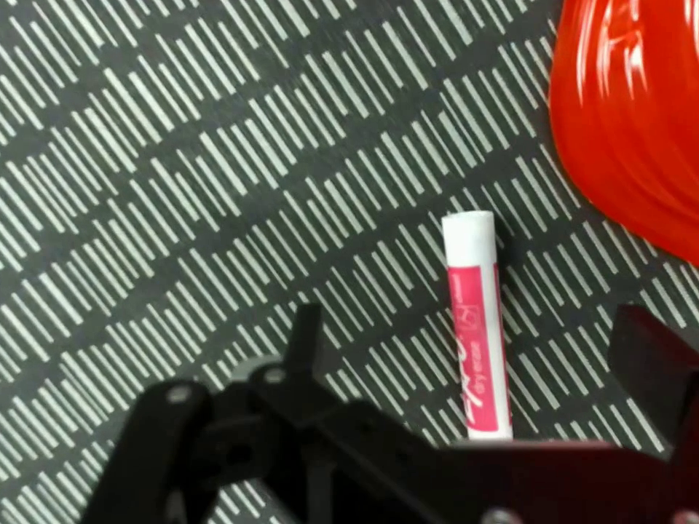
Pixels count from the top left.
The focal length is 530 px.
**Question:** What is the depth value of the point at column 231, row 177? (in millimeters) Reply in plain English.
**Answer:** It's 199 mm away.

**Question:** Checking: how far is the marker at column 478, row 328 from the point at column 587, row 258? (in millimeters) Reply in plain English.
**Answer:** It's about 52 mm.

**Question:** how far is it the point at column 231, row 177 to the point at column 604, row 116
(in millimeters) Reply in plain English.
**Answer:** approx 133 mm

